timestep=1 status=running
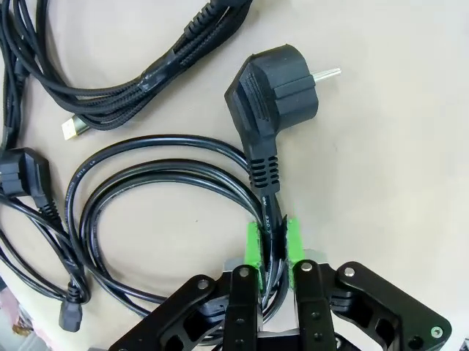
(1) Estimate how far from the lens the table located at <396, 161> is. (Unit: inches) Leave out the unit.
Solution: 5.5
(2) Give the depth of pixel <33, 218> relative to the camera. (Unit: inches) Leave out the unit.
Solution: 6.6
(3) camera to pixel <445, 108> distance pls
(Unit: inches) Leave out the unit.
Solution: 4.9
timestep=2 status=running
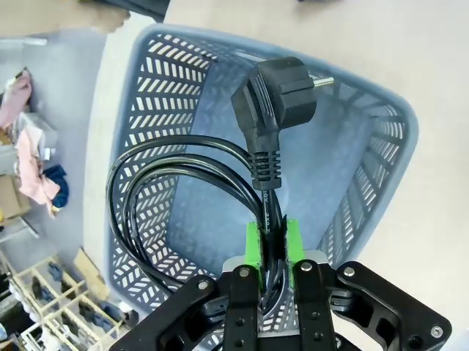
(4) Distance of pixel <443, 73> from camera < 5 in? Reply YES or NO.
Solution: NO
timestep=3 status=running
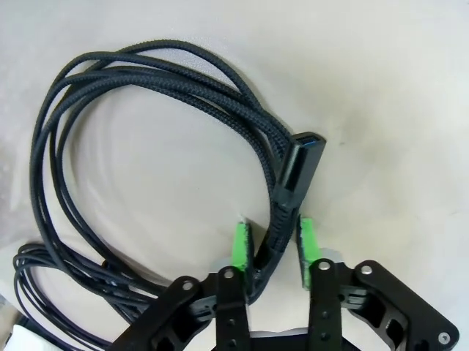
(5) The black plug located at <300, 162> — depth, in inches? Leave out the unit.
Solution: 4.0
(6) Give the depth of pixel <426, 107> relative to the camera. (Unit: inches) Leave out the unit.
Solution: 4.5
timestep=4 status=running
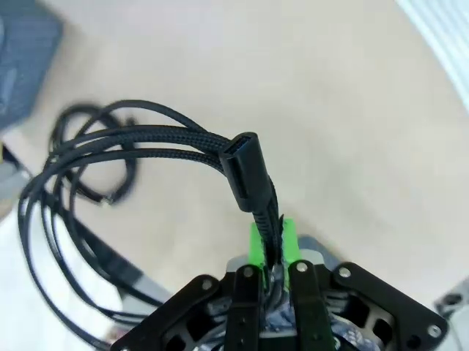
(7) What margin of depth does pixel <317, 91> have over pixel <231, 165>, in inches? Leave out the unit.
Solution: 7.5
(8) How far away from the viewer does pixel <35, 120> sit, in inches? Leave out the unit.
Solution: 14.3
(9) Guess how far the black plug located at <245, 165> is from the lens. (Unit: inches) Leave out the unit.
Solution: 4.1
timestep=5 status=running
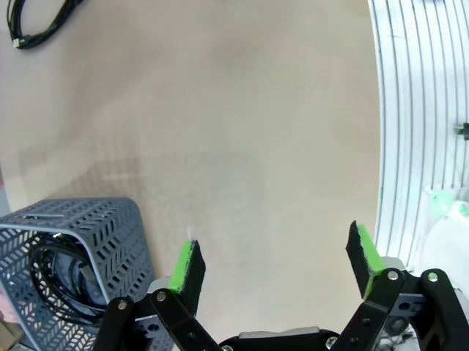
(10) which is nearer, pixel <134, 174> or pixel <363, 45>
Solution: pixel <363, 45>
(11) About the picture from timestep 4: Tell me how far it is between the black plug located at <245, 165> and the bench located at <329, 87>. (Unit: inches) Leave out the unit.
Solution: 9.3
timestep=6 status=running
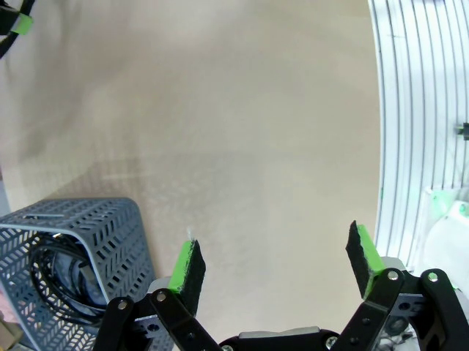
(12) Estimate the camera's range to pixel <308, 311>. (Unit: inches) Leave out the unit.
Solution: 13.8
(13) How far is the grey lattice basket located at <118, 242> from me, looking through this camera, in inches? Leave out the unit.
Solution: 10.5
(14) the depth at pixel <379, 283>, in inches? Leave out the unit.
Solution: 3.2
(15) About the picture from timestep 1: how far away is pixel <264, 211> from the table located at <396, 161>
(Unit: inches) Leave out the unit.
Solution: 3.4
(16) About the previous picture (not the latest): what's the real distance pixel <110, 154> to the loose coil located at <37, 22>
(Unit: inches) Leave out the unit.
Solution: 10.3
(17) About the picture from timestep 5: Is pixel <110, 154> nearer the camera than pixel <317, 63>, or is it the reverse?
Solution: pixel <317, 63>
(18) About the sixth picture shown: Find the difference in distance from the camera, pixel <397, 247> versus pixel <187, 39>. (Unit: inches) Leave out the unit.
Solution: 7.5
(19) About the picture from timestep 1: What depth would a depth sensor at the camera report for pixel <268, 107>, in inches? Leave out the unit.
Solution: 4.4
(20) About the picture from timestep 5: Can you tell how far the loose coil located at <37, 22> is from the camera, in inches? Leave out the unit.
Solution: 10.8
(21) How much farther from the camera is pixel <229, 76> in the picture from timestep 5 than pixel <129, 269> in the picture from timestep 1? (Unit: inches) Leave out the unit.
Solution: 3.2
